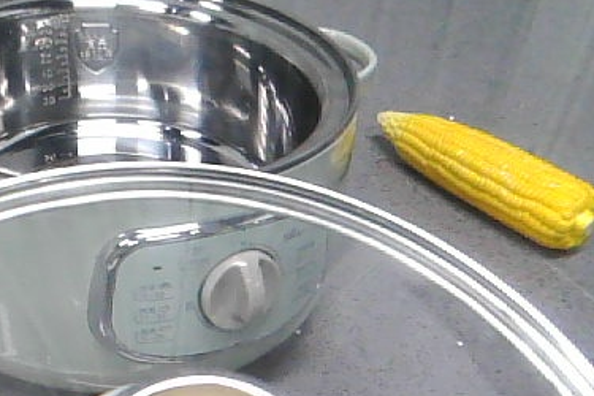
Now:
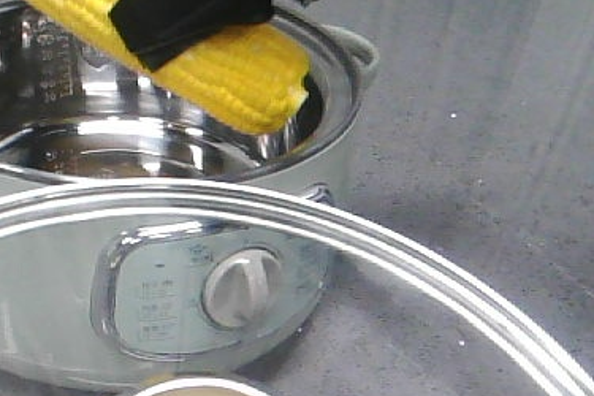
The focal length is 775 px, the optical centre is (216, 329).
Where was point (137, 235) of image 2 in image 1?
[134, 237]
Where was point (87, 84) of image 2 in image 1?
[86, 88]
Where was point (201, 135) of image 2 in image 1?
[199, 138]
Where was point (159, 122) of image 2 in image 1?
[157, 125]
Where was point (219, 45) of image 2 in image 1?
moved
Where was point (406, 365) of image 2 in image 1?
[404, 366]
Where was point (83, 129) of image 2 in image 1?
[81, 132]
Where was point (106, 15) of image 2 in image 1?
moved
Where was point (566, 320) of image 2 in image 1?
[564, 322]
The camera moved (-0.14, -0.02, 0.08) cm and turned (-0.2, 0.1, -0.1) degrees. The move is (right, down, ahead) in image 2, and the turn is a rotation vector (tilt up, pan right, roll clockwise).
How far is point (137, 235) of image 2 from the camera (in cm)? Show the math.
Same point in image 1: (134, 237)
Lens distortion: small
Without the rotation = (134, 237) rotated by (0.2, -0.1, 0.1) degrees = (133, 234)
Disparity in x = 133 - 137 = -4 px, too small to triangulate
Depth ≈ 31.5 cm
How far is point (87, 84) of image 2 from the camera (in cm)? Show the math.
Same point in image 1: (86, 88)
Lens distortion: small
Without the rotation = (86, 88) rotated by (0.2, -0.1, 0.1) degrees = (85, 85)
Disparity in x = 85 - 87 = -2 px, too small to triangulate
Depth ≈ 49.2 cm
